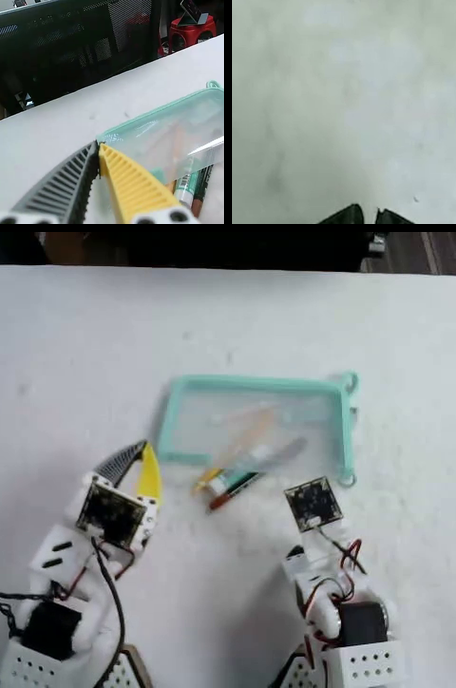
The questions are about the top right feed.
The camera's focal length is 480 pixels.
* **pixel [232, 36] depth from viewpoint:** 0.160 m
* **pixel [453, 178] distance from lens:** 0.154 m
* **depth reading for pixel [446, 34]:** 0.162 m
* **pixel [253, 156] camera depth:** 0.154 m
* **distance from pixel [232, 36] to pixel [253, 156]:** 0.038 m
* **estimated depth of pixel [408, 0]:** 0.164 m
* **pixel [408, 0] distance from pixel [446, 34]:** 0.017 m
